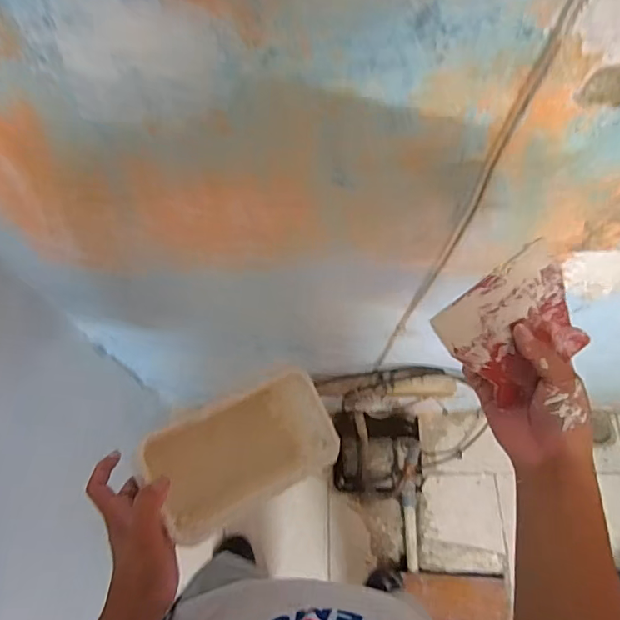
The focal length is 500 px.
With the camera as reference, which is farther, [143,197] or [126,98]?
[143,197]

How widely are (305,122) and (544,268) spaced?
0.845 feet

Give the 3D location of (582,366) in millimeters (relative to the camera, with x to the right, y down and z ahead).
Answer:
(783, 161, 1435)

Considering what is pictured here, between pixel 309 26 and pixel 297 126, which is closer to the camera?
pixel 309 26

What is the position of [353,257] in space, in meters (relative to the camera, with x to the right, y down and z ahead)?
(0.065, -0.077, 0.744)

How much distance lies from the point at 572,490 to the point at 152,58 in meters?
0.492

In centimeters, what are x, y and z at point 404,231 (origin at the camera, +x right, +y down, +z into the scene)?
(12.7, -10.6, 67.0)

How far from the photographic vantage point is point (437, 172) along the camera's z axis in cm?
54.7

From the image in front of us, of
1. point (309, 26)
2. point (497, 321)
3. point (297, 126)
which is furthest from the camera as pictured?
point (297, 126)

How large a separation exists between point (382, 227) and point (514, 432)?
32.7 centimetres

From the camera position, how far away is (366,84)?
0.436 meters

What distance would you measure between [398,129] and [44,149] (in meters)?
0.362

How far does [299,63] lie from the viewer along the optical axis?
16.45 inches

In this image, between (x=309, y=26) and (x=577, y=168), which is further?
(x=577, y=168)

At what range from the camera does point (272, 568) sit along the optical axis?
1.359 metres

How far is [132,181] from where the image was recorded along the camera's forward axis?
1.869ft

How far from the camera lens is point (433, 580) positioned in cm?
138.7

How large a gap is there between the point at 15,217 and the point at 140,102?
278 millimetres

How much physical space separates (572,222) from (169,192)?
501 mm

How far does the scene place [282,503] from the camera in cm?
134.9

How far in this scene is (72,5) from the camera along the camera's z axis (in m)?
0.373

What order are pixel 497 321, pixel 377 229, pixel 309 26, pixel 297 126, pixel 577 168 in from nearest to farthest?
pixel 309 26
pixel 497 321
pixel 297 126
pixel 577 168
pixel 377 229

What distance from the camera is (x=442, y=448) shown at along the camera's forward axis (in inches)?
57.72
